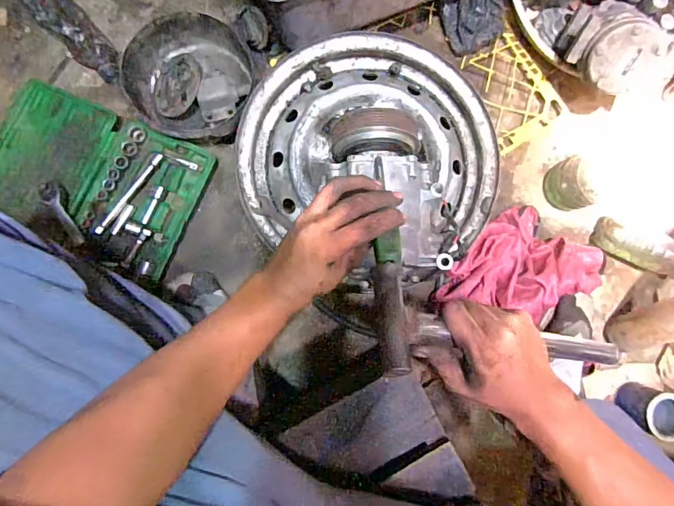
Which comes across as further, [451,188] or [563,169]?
[563,169]

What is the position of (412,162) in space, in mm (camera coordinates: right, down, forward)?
(85, -102, 476)

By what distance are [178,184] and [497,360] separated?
542mm

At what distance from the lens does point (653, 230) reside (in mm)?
729

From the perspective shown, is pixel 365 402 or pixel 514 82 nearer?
pixel 365 402

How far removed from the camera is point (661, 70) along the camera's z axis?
2.423 feet

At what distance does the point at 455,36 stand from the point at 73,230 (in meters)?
0.69

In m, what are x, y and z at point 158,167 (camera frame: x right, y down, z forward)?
(-0.275, -0.137, 0.689)

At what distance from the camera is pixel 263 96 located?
0.59 metres

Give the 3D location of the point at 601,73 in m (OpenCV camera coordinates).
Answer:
(0.397, -0.270, 0.614)

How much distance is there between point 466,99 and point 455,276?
273 millimetres

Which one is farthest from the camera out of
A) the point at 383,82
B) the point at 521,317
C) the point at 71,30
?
the point at 71,30

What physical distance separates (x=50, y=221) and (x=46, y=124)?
0.521 ft

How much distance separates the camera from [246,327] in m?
0.39

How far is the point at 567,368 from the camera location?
0.64 metres

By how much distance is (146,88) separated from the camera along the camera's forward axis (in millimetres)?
706

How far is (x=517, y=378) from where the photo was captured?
37.0 centimetres

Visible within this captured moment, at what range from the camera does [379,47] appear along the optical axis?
1.959ft

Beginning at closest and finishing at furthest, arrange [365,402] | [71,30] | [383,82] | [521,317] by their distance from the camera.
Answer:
[521,317]
[365,402]
[383,82]
[71,30]

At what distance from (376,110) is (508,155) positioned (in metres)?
0.35

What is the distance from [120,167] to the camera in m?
0.68

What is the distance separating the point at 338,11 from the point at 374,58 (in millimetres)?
82

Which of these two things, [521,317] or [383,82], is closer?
[521,317]
